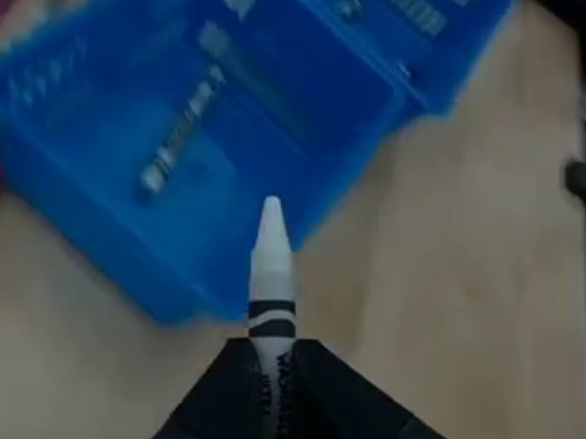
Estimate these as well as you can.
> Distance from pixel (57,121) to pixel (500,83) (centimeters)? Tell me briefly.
The straight-line distance between pixel (500,83) and pixel (57,121) is 32.1 cm.
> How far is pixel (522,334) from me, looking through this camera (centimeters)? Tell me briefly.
Pixel (522,334) sits 34.2 cm from the camera.
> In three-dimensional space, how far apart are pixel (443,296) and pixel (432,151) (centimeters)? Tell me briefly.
Pixel (432,151) lies at a distance from pixel (443,296) of about 9.5 cm.
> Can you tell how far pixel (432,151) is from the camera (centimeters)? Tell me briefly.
Pixel (432,151) lies at roughly 37.6 cm from the camera.
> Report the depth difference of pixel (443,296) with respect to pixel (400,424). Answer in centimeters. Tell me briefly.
From the camera, pixel (443,296) is more distant than pixel (400,424) by 25.0 cm.
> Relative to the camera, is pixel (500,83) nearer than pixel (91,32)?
no
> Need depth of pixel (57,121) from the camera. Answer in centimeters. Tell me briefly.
The z-distance from the camera to pixel (57,121) is 24.2 cm.
